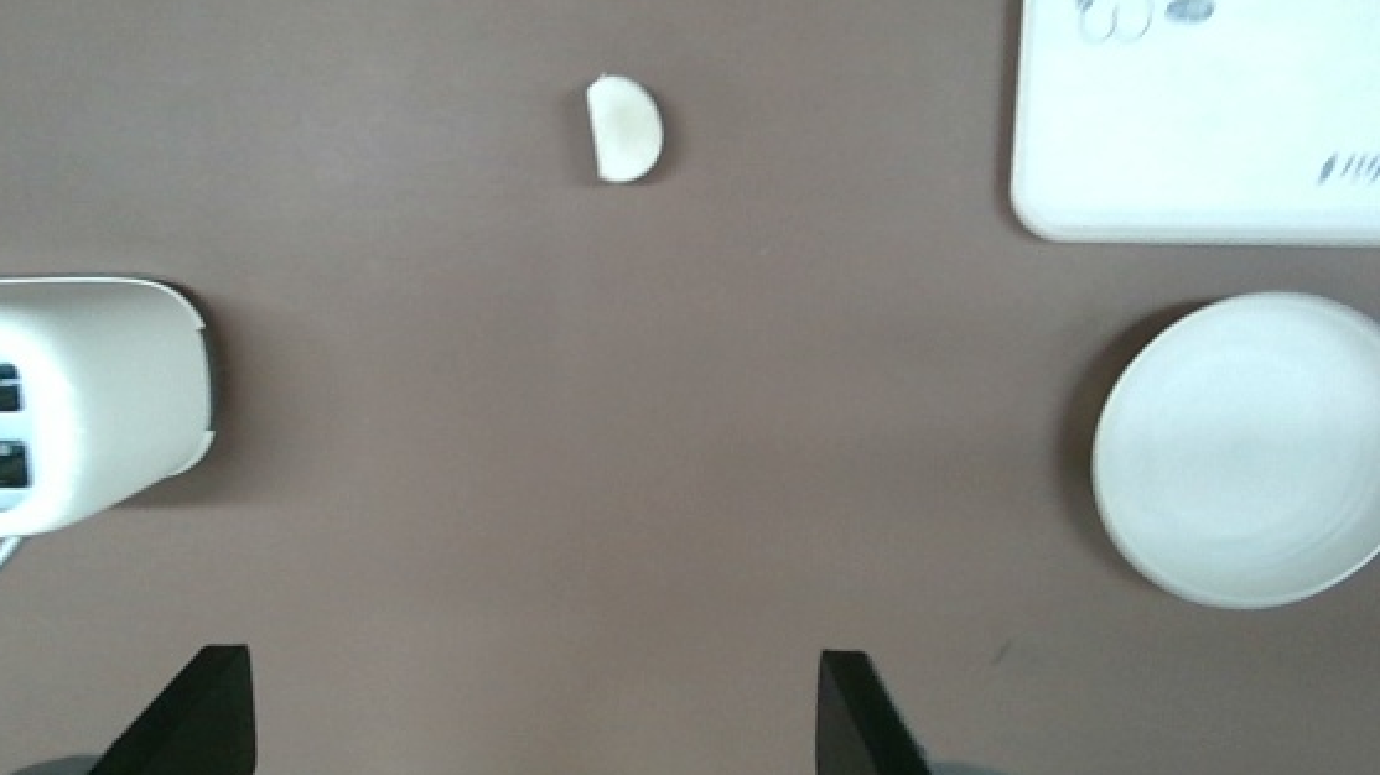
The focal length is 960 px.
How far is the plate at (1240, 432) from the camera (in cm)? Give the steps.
Actual span ≈ 19.9 cm
Opposite edges: (1236, 298), (1236, 605)
Apparent span = 605 − 298 = 307 px
Depth = focal length × actual span ÷ apparent span = 960 × 19.9 ÷ 307 = 62.2 cm
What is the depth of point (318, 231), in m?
0.639
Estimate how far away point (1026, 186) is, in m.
0.600
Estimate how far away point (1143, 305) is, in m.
0.610
